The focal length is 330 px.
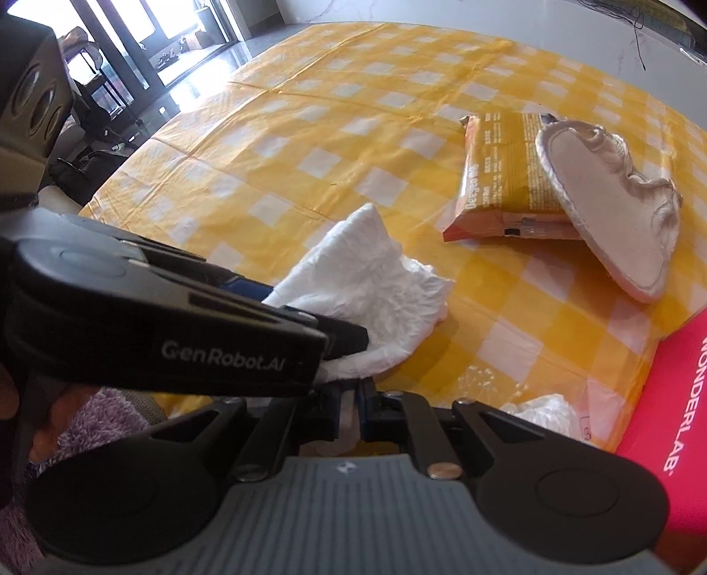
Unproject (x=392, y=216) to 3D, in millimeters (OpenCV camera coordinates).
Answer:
(29, -55, 214)

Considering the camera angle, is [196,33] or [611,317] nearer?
[611,317]

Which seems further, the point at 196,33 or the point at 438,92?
the point at 196,33

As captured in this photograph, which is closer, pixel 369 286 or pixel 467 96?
pixel 369 286

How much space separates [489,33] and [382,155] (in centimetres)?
155.4

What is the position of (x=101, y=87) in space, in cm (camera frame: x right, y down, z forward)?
(-146.8, -125.5, 123.6)

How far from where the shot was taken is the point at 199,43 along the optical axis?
1.988m

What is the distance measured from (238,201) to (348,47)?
30.9 centimetres

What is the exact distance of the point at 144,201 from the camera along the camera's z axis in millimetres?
308

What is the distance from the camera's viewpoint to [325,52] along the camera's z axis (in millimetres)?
380

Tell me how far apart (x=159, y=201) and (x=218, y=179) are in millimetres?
78

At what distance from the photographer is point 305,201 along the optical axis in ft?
0.785

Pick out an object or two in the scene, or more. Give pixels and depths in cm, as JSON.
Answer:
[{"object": "pale cloud-shaped pillow", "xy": [614, 208], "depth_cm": 14.3}]

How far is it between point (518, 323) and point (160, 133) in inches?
19.77

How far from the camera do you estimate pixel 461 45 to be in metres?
0.321

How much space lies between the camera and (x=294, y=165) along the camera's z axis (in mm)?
263

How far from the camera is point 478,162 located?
0.183 metres

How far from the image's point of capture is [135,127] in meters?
1.457
